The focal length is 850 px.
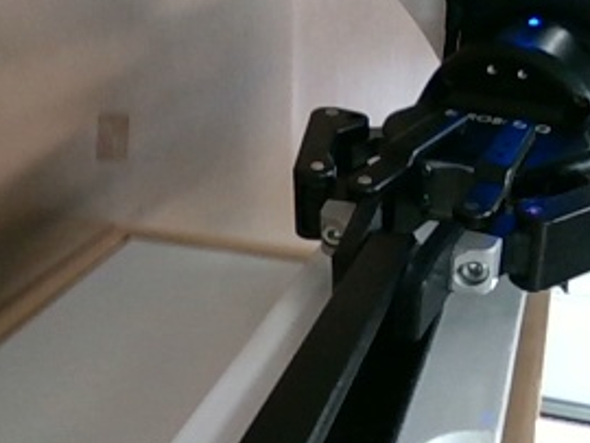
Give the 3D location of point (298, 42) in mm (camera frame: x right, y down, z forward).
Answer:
(2, -138, 659)

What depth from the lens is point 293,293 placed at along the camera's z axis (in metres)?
0.274

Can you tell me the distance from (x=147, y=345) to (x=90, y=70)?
13.2 cm

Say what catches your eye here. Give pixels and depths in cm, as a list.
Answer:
- handle (335,363): 19.5 cm

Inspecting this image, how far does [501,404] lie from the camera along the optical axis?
0.243 metres

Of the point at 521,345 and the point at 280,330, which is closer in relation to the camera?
the point at 280,330

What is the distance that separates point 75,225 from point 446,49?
17.9cm

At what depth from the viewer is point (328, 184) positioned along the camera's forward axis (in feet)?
1.001

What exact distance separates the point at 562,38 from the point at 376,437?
6.82 inches

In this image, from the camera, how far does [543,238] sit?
0.906 ft

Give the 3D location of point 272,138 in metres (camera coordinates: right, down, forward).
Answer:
(-0.017, -0.061, 0.629)

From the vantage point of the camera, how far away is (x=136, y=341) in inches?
12.75

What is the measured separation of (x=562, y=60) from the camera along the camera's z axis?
1.005 feet

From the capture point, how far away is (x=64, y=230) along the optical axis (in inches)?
14.57

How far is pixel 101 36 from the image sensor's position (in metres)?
0.381

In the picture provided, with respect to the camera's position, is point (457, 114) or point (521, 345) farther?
point (457, 114)

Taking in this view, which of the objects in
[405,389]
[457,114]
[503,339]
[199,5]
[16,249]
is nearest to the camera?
[405,389]

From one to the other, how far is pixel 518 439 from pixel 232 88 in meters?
0.341
